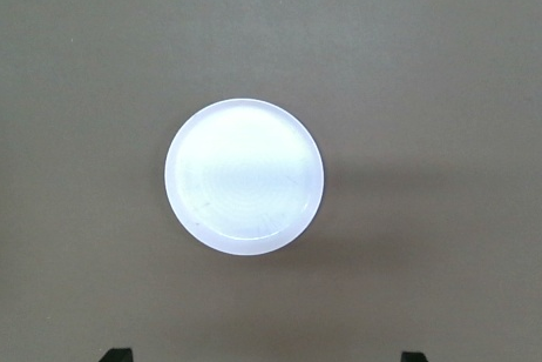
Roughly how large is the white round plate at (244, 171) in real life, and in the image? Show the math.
Actual size ≈ 18.5 cm
Edges: (164, 176), (323, 176)
Size in pixels = 323 - 164 = 159 px
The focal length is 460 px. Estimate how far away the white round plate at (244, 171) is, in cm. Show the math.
Distance from the camera = focal length × actual size / size in pixels = 460 × 18.5 / 159 = 53.5 cm
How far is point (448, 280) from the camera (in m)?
0.566
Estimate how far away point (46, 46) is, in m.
0.514
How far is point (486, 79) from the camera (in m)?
0.517
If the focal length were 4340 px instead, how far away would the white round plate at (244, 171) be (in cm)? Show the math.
Distance from the camera = focal length × actual size / size in pixels = 4340 × 18.5 / 159 = 505.0 cm
